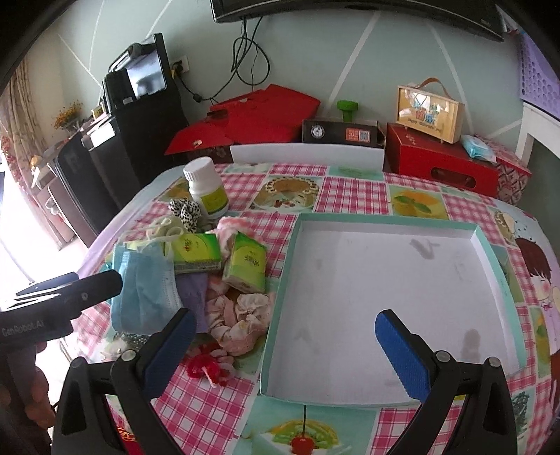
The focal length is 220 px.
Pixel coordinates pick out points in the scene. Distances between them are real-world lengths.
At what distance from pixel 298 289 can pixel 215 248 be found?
0.339 feet

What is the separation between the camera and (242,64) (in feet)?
1.891

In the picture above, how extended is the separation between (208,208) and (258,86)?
607mm

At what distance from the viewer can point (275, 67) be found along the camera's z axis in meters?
0.566

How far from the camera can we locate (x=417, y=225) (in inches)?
10.29

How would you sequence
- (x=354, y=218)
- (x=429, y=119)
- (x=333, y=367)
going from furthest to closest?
(x=429, y=119) → (x=354, y=218) → (x=333, y=367)

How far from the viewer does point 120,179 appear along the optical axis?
2.331 feet

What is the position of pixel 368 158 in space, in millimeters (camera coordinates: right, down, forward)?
(193, -204, 438)

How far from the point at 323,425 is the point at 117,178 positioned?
41.84 inches

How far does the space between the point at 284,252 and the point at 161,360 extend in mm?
228

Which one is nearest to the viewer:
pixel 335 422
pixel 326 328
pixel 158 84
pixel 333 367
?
pixel 335 422

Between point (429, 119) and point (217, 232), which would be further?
point (429, 119)

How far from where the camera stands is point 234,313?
0.210m

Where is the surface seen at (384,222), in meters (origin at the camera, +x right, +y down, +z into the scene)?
(0.138, -0.034, 0.271)

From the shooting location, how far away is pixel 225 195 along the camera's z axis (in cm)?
35.5

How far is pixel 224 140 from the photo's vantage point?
55.5 cm

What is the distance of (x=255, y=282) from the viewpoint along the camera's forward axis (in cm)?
22.7

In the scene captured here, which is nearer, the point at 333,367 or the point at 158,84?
the point at 333,367

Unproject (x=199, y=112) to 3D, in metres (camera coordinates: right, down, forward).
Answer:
(-0.372, -0.589, 0.760)

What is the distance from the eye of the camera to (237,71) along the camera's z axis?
1.964 feet

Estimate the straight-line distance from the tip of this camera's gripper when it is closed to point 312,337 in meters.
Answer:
0.092

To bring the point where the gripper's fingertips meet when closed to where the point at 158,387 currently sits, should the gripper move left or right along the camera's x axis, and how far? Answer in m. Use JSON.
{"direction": "left", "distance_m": 0.049}

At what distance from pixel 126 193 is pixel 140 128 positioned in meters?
0.346

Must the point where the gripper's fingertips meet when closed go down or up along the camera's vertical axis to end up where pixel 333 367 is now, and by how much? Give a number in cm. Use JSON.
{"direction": "down", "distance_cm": 7.6}

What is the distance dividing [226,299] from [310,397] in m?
0.131

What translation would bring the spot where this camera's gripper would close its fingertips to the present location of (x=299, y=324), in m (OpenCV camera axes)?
(0.015, 0.043, 0.082)

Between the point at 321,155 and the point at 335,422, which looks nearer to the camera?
the point at 335,422
